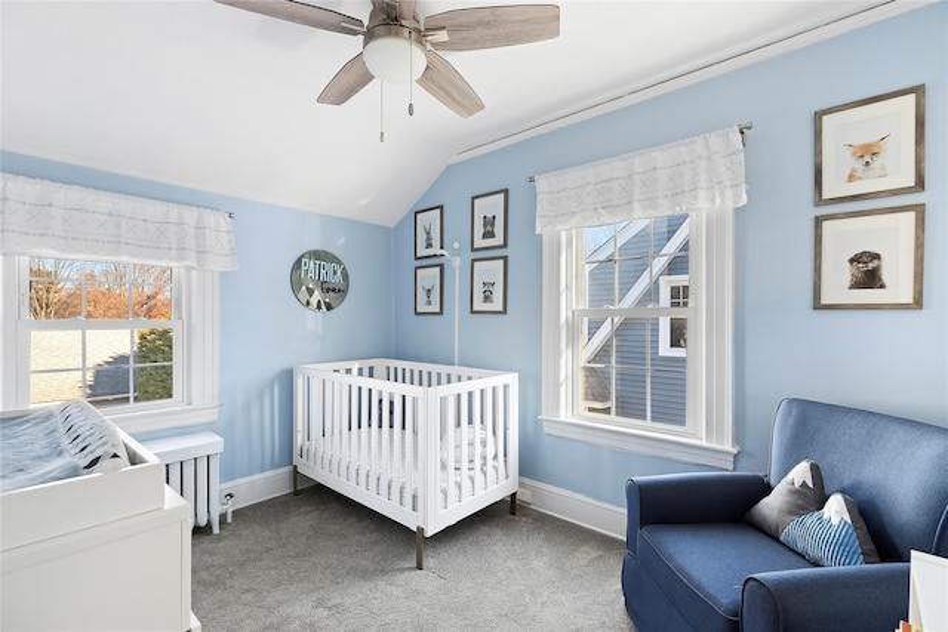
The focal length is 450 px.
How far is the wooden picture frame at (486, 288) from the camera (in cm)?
311.1
